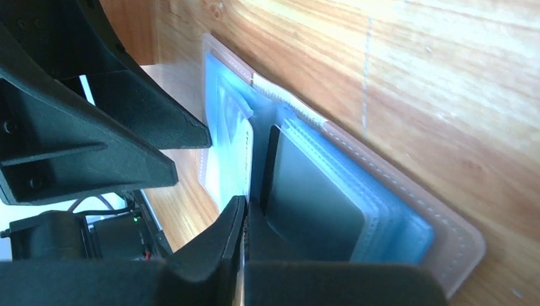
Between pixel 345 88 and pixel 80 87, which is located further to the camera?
pixel 80 87

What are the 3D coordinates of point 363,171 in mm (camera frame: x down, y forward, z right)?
(6, 111, 31)

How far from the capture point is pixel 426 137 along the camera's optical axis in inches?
3.47

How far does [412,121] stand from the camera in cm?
9.1

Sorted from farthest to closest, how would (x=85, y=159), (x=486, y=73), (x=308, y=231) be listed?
1. (x=85, y=159)
2. (x=308, y=231)
3. (x=486, y=73)

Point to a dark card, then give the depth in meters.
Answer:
(313, 193), 0.127 meters

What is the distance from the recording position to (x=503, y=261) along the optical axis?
77 mm

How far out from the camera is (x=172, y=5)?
224 millimetres

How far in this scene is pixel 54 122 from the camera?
151mm

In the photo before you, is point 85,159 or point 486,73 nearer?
point 486,73

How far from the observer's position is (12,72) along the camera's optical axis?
0.135 meters

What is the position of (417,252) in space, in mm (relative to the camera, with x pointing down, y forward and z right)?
(29, 97, 43)

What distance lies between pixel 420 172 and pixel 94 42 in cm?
19.0

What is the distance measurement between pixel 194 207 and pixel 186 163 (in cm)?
3.7

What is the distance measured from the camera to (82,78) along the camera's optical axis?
8.27 inches

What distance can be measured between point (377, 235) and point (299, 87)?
0.060 meters

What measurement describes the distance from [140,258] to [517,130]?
0.434 metres

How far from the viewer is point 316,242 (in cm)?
12.7
